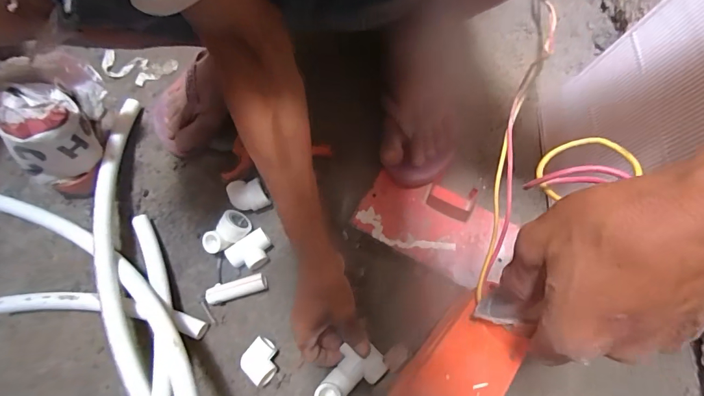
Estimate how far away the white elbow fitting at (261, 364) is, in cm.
44.8
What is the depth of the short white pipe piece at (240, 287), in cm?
47.7
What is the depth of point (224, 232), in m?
0.481
